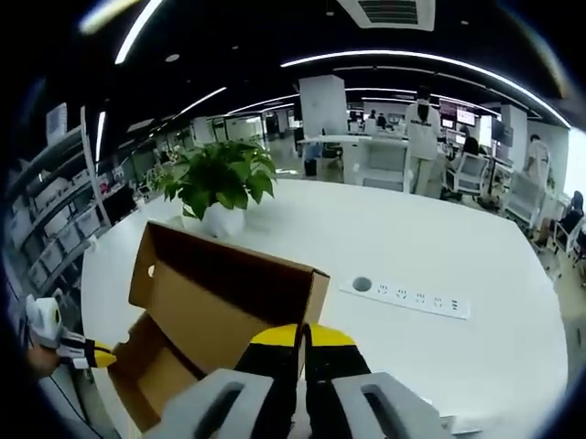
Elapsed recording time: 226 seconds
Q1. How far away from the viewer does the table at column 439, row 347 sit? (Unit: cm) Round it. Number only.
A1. 23

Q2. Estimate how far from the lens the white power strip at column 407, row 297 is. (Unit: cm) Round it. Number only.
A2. 33

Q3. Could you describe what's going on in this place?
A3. This looks like a busy open office with a dark ceiling and bright strip lights. A gripper with yellow-tipped fingers is at an open cardboard box on a white table, near a leafy plant. People are standing and sitting around desks in the background.

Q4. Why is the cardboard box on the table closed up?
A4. It isn't closed; the box is open.

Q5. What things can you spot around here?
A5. Cardboard box, plant, table, sockets, shelves, chairs, people

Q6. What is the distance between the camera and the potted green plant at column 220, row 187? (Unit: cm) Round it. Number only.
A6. 47

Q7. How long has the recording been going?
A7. 226 seconds

